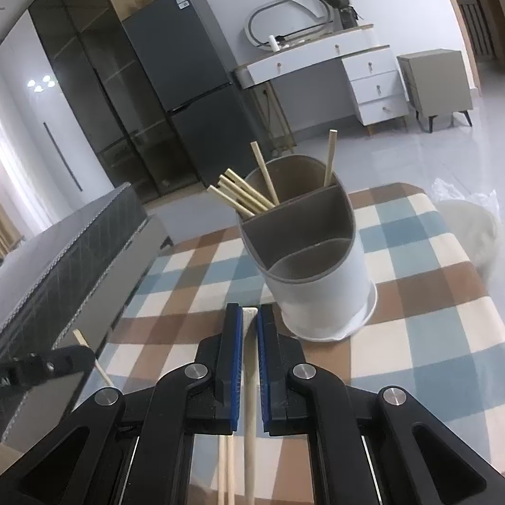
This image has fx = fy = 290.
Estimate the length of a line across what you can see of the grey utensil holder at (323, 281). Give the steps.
Real size ~ 20.0 cm
Opposite edges: (277, 158), (332, 340)
Size in pixels = sqrt((332 - 277)**2 + (340 - 158)**2) = 190 px
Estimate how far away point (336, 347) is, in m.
0.29
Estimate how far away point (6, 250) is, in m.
3.10
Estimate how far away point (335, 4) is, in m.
1.47
